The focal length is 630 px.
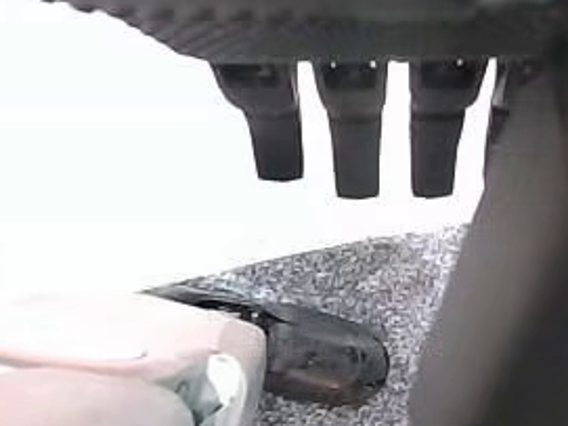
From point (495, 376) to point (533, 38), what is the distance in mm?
36

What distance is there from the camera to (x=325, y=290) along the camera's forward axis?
0.521m

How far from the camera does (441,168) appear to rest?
178mm

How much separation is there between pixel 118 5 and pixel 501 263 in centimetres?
4.8

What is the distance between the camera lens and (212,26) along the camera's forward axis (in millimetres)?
76

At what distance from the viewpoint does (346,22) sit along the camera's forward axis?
69 millimetres

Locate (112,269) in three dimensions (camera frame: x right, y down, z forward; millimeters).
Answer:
(-130, 45, 529)

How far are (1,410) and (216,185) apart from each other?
0.416 metres

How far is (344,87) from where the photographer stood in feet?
0.438

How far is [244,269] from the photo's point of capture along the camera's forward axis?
526 mm

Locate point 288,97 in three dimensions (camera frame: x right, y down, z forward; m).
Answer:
(0.002, -0.025, 0.141)

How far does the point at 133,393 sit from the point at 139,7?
5.23 inches

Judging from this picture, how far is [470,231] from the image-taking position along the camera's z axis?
7.4cm

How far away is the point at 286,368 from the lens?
47.3 cm

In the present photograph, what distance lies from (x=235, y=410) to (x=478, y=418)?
185 mm

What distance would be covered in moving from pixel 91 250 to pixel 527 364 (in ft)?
1.662

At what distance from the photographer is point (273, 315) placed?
0.477 metres

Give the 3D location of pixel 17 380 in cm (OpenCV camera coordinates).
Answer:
(-6.0, 3.9, 16.0)
